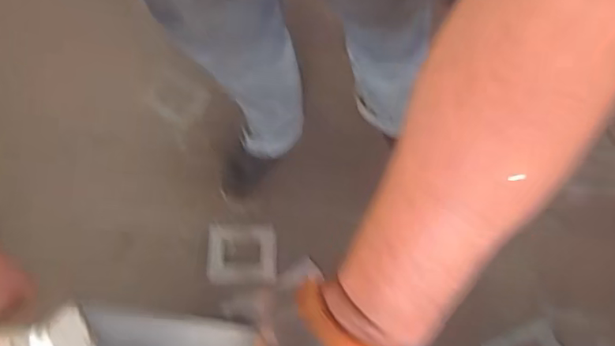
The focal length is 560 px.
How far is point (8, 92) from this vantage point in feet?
4.72

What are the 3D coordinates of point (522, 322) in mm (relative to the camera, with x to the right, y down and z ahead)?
(447, 312, 1148)

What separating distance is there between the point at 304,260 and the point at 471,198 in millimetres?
915

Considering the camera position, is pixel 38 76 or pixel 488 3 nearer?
pixel 488 3

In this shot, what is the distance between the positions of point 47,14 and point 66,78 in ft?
0.65

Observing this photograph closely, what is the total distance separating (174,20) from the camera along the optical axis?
32.97 inches

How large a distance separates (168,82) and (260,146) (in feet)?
1.32

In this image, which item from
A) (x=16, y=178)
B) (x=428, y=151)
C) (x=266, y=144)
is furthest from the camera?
(x=16, y=178)

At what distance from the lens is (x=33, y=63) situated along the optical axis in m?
1.51

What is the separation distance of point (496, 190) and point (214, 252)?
0.97 m

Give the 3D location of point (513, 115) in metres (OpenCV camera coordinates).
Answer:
(0.098, -0.027, 0.262)

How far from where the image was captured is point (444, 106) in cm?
28.4

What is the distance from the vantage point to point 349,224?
1.19m

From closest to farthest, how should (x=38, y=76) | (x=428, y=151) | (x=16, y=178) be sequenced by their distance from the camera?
1. (x=428, y=151)
2. (x=16, y=178)
3. (x=38, y=76)

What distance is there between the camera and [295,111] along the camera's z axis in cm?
118.0

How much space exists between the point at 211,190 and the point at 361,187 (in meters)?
0.33

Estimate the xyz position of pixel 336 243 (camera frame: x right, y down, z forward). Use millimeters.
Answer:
(63, 151, 1185)

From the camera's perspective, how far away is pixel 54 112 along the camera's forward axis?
1.49 metres

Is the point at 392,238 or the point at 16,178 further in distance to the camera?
the point at 16,178

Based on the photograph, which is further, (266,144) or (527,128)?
(266,144)

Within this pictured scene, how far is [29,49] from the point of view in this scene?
1.52 meters

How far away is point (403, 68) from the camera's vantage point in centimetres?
93.6

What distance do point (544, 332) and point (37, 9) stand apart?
153.2 cm
